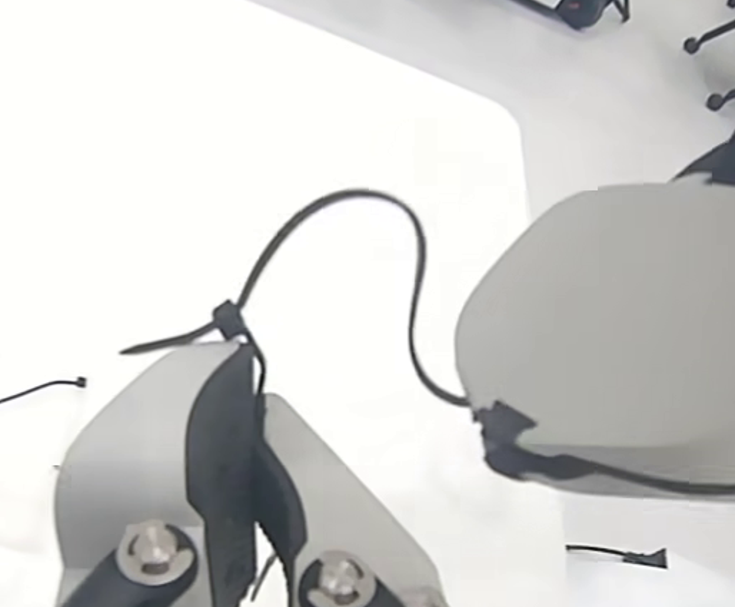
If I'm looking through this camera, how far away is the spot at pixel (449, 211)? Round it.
It's 21 inches away.
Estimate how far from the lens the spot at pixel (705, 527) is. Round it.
About 57 inches from the camera.
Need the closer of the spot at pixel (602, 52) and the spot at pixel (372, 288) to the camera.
Closer: the spot at pixel (372, 288)
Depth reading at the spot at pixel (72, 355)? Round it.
Around 13 inches.
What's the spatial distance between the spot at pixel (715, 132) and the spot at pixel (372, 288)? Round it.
Somewhere around 93 inches.
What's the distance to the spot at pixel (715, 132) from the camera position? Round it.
About 97 inches.
